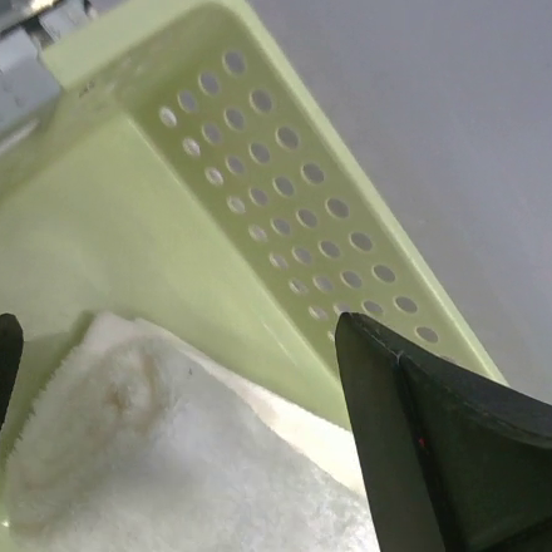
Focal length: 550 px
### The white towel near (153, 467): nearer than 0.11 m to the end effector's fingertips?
yes

